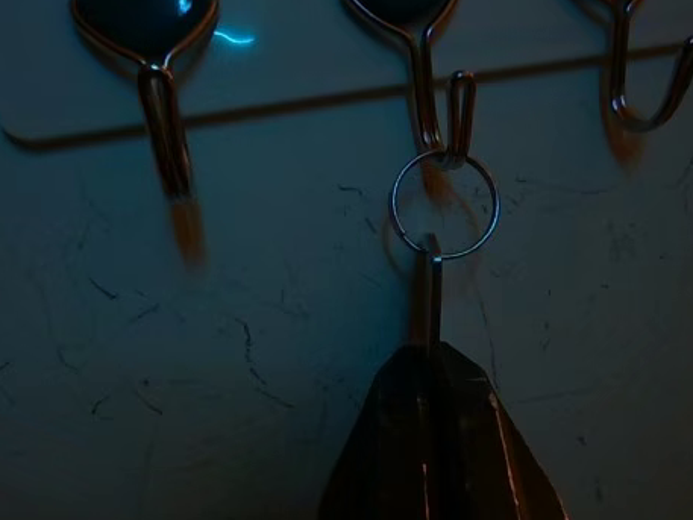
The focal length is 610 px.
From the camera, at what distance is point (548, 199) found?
0.400ft

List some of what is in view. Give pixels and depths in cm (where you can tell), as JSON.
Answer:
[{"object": "key ring", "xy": [445, 202]}, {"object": "keys", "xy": [435, 297], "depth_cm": 11.7}]

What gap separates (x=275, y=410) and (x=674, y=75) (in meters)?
0.105

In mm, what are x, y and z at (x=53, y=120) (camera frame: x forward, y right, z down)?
(100, -47, -22)

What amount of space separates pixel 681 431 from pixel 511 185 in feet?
0.246

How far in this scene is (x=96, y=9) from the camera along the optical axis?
0.314ft

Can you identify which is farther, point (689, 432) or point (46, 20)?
point (689, 432)

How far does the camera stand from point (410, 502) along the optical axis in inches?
2.71

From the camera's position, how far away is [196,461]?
0.112 meters

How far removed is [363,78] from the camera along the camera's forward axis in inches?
4.32

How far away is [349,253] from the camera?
0.374ft

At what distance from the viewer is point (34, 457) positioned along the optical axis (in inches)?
4.18

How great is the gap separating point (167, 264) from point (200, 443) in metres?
0.034

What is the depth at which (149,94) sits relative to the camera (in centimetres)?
9.8

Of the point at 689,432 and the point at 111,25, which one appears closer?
the point at 111,25

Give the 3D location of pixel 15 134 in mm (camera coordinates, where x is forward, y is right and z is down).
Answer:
(100, -52, -20)

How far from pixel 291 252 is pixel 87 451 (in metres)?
0.051
